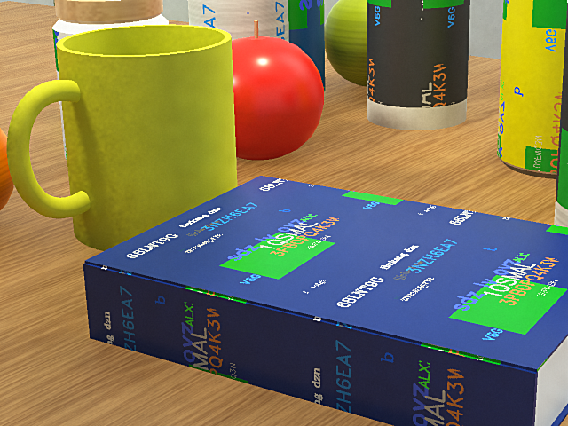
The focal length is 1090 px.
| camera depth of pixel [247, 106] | 620mm |
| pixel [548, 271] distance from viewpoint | 403mm |
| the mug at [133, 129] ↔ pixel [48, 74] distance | 438mm |
